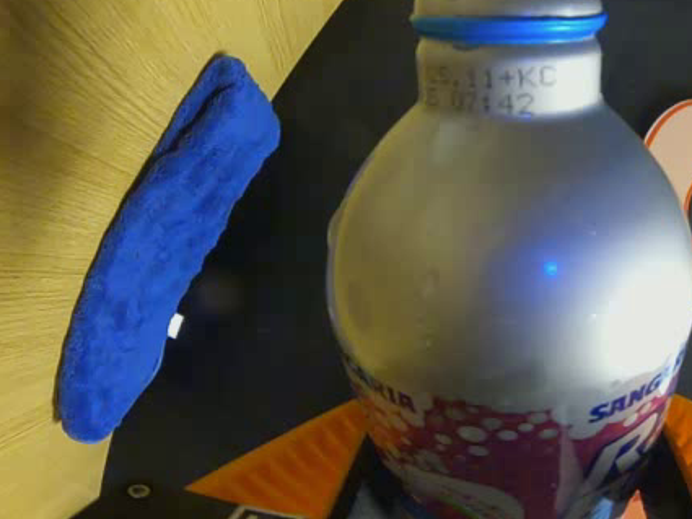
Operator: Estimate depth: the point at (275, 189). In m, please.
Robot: 0.469
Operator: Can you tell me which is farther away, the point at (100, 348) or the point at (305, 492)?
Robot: point at (100, 348)
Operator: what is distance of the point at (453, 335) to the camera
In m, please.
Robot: 0.073
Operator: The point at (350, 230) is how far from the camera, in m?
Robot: 0.086
